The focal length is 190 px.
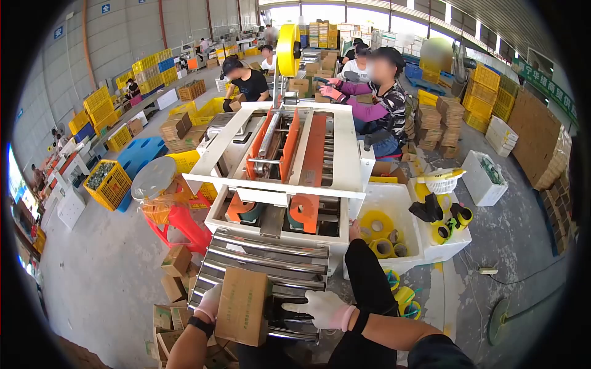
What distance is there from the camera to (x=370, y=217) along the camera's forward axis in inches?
47.56

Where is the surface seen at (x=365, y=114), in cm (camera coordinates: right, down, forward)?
(41.3, -39.5, 106.1)

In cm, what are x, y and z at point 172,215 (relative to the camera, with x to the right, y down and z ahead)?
(-65.8, 19.0, 81.3)

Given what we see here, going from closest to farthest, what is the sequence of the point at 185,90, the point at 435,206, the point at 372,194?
the point at 435,206 → the point at 372,194 → the point at 185,90

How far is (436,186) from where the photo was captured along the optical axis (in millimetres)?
853

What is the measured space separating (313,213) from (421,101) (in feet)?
11.40

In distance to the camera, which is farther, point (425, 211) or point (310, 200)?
point (425, 211)

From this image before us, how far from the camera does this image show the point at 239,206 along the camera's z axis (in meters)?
0.60

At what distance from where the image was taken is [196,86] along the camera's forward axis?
3.52 meters

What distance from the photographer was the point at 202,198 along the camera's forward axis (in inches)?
46.89

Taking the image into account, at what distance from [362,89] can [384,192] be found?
0.85 m

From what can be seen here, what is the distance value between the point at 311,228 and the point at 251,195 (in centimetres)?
21.4

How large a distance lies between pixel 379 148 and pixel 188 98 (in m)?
4.14

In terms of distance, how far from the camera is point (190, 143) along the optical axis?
1.51m

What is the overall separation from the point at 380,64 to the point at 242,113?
923 mm

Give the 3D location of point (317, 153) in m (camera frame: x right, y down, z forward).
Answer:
(0.080, -0.108, 0.797)

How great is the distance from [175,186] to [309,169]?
732mm

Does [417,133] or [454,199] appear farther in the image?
[417,133]

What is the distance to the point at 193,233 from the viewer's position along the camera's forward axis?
38.37 inches

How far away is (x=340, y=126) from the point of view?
0.70m

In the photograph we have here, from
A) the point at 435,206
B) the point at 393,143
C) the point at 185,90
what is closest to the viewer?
the point at 435,206

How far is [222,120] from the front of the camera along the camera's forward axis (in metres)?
1.49

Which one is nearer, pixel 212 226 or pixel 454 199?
pixel 212 226
